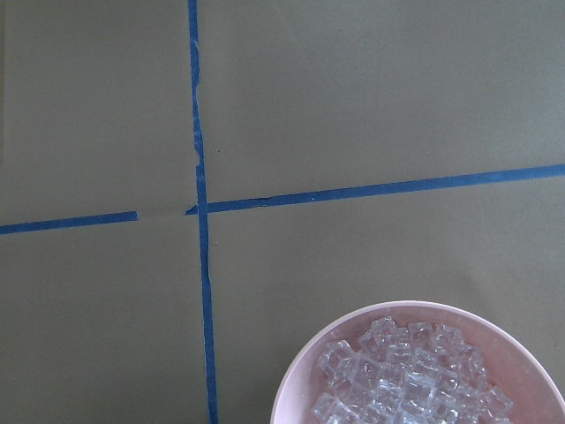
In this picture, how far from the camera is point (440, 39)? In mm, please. The camera is 396 mm from point (440, 39).
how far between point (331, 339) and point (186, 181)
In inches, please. Just about 8.5 in.
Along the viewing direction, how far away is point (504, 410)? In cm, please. Depth: 32.0 cm.
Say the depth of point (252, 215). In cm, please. I'd say 41.1 cm.
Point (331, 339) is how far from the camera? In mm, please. That's 336 mm.
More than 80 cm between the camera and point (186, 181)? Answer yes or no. No.
